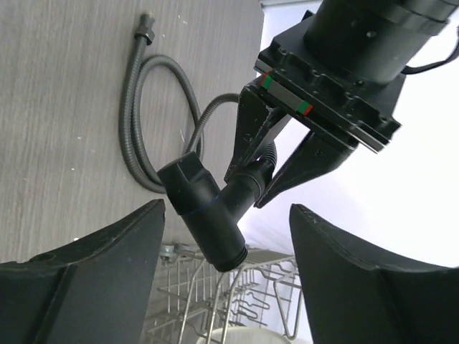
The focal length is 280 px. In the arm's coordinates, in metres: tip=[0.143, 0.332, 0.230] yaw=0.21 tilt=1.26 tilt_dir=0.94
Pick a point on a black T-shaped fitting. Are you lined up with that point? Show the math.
Black T-shaped fitting: pixel (209, 216)
Spot straight below the gripper: (225, 205)
Offset right in the image ≈ -0.016 m
Offset up in the image ≈ -0.001 m
Image right, in the arm's axes = (cos(yaw), sin(yaw)) = (cos(0.21), sin(0.21)) = (0.978, 0.208)
Image up, in the arm's axes = (-sin(yaw), cos(yaw)) = (-0.208, 0.978)
Move = offset right × image right + offset up × image up = -0.016 × (0.978, 0.208) + (-0.001) × (-0.208, 0.978) = (-0.015, -0.004) m
New position = tip + move = (0.143, 0.332) + (-0.015, -0.004) = (0.128, 0.328) m
Length of the move = √((-0.015)² + (-0.004)²) = 0.016 m
Lined up (within 0.02 m)? 0.016 < 0.02, so yes
